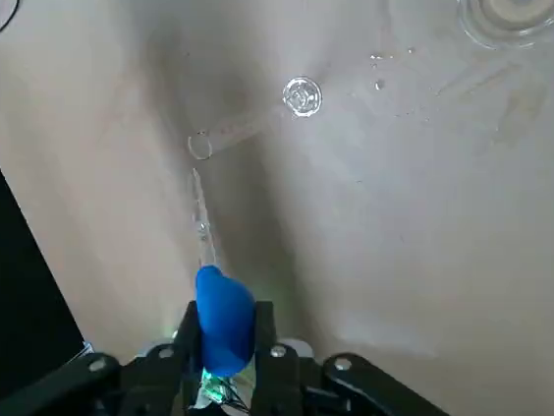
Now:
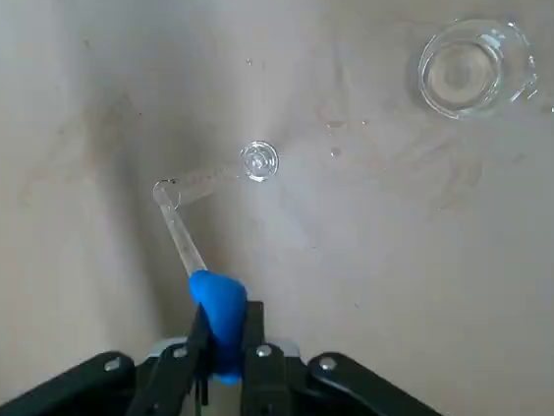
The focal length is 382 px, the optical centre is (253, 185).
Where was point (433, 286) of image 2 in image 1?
[483, 222]
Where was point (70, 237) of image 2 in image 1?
[140, 173]
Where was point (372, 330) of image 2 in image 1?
[418, 262]
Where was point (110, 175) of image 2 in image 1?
[167, 116]
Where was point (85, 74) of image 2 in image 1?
[135, 19]
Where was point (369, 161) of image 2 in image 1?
[416, 94]
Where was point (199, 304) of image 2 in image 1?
on the gripper
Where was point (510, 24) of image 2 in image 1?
out of view
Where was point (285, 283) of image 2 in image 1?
[332, 216]
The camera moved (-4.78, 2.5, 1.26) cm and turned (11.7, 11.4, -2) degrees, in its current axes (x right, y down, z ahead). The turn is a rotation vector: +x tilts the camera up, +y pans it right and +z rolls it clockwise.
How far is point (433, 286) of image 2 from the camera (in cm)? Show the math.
In image 1: (483, 222)
Lens distortion: small
With the camera's turn undone = (483, 222) rotated by (-11.7, -11.4, 2) degrees = (394, 303)
Disparity in x = 394 − 433 = -39 px
Pixels from centre = 394 − 253 = 141 px
Depth = (focal length × move right − pixels from centre × move ahead) / disparity = (382 × (-4.78) − 141 × 1.26) / (-39) = (-1825.96 − 177.66) / (-39) = -2003.62 / (-39) = 51.4 cm
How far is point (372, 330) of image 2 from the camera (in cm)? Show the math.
In image 1: (418, 262)
Lens distortion: small
With the camera's turn undone = (418, 262) rotated by (-11.7, -11.4, 2) degrees = (337, 345)
Disparity in x = 337 − 372 = -35 px
Pixels from centre = 337 − 253 = 84 px
Depth = (focal length × move right − pixels from centre × move ahead) / disparity = (382 × (-4.78) − 84 × 1.26) / (-35) = (-1825.96 − 105.84) / (-35) = -1931.8 / (-35) = 55.2 cm
